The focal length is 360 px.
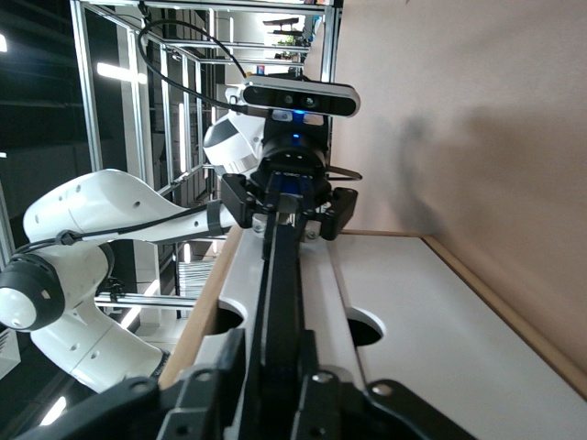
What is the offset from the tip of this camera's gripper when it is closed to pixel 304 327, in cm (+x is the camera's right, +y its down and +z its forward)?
(1.5, -0.9, 0.4)

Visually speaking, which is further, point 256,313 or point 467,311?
point 467,311

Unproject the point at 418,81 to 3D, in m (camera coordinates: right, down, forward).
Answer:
(0.150, -0.171, 0.431)

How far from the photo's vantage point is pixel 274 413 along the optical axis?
0.125 m

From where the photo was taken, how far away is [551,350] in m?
0.193

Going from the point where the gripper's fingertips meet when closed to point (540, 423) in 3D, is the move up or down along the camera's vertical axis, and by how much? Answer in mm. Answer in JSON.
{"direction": "down", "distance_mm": 26}

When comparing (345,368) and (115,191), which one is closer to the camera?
(345,368)

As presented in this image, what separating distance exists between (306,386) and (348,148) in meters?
0.827

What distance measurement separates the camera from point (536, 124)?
0.736 feet

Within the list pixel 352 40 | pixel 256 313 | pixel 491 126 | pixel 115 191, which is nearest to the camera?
pixel 256 313

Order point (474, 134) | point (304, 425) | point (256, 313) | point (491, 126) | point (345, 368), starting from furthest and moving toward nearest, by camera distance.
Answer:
point (474, 134), point (491, 126), point (256, 313), point (345, 368), point (304, 425)

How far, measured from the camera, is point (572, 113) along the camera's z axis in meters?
0.196

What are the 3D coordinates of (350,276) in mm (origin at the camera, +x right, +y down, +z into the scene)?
(41, 41, 265)

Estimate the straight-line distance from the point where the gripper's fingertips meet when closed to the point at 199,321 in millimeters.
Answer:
52

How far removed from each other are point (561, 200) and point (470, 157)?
0.111 m

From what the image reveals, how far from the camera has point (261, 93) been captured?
0.311m

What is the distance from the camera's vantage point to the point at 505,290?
9.72 inches

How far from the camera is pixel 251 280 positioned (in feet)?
0.758

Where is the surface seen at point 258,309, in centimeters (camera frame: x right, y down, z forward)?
(-2.1, 4.8, 19.5)

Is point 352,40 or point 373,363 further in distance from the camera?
point 352,40

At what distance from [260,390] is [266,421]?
0.033 ft

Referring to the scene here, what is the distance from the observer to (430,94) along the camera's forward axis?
1.291ft

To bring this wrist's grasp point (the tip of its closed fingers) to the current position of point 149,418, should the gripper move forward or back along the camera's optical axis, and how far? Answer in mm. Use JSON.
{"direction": "back", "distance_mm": 59}

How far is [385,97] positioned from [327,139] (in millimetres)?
289

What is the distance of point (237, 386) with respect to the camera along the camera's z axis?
0.438 ft

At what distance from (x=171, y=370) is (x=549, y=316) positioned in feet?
0.688

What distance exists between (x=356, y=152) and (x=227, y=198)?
1.812 ft
